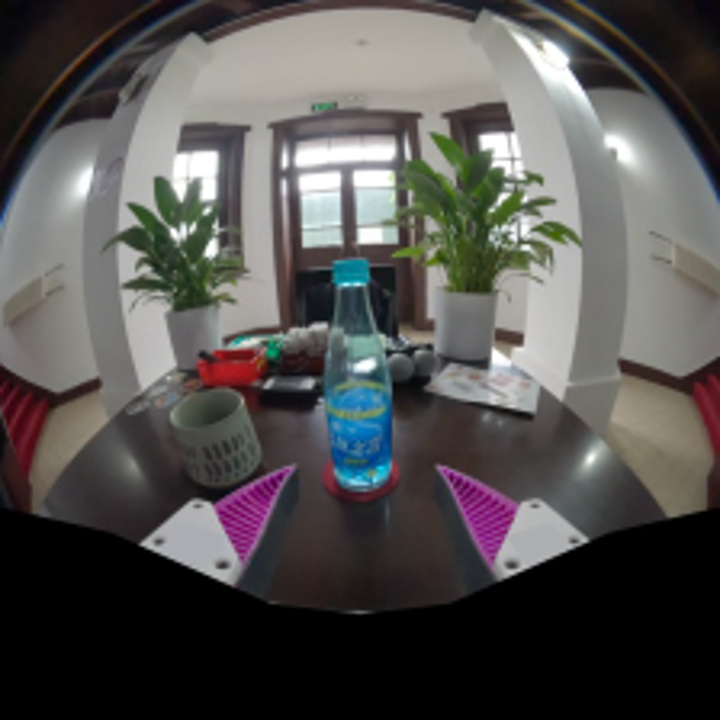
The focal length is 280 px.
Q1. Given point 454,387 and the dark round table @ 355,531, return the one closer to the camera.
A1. the dark round table @ 355,531

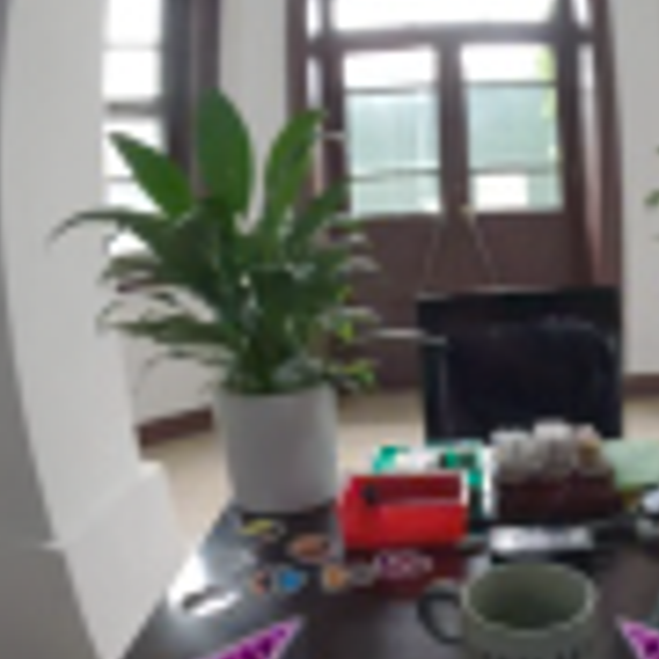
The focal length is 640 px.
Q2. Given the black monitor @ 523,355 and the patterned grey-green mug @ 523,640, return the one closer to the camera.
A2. the patterned grey-green mug

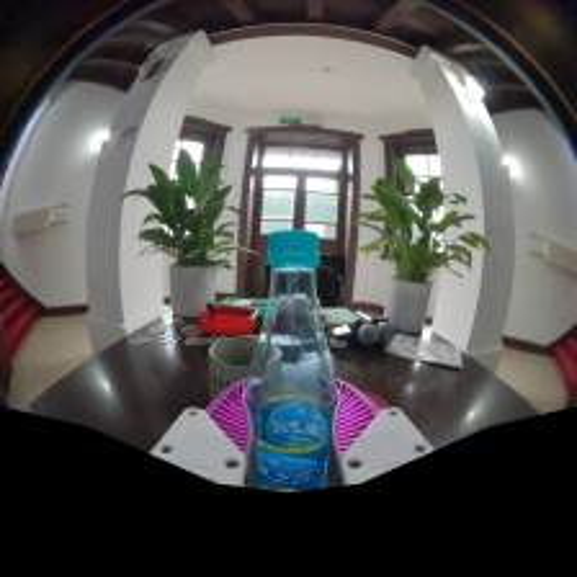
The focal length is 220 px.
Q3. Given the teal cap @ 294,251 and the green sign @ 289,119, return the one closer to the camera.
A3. the teal cap

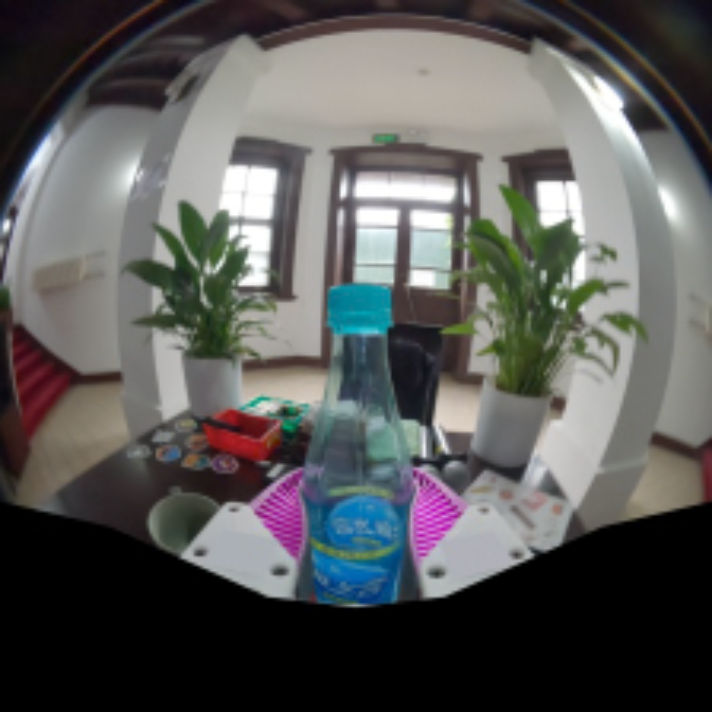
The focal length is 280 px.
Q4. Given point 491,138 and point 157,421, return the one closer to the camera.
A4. point 157,421

